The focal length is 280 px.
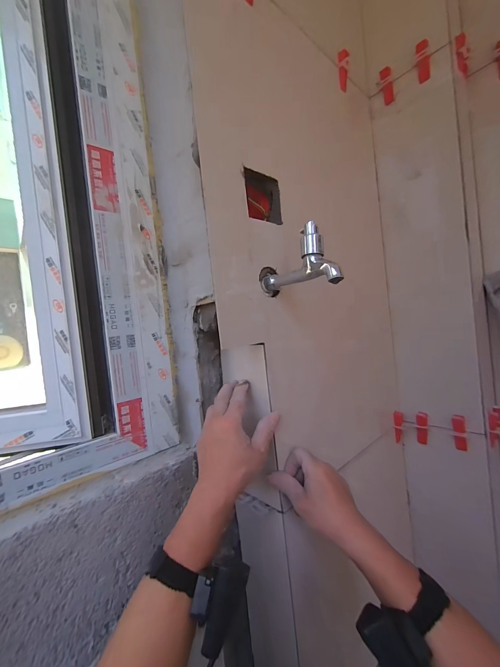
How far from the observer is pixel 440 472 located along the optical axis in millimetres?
626

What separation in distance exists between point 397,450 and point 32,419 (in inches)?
29.83

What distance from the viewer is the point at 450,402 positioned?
0.605 meters

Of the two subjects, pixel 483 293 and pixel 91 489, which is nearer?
pixel 91 489

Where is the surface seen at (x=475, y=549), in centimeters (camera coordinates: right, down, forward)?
(46.6, 44.5, 57.1)

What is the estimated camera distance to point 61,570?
0.321 m

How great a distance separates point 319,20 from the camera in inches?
26.28

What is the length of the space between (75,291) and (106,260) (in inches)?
2.65

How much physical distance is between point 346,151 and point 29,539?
91.5cm

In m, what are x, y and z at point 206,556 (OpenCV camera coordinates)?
(-0.046, 0.236, 0.294)

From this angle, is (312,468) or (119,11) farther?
(119,11)

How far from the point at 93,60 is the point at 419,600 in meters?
0.817

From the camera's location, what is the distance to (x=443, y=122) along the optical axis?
56.1cm

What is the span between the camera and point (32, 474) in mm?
351

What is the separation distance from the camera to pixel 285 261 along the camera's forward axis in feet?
1.416

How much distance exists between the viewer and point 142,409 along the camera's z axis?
0.447 m

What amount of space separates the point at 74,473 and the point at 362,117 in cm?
91.6

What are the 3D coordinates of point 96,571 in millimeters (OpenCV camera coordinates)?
(-191, 295, 344)

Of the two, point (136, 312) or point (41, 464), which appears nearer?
point (41, 464)

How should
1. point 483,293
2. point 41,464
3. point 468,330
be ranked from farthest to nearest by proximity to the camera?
point 483,293
point 468,330
point 41,464

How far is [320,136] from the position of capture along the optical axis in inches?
27.74

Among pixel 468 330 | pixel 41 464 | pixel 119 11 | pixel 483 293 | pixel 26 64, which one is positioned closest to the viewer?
pixel 41 464

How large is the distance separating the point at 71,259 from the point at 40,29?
0.334 metres
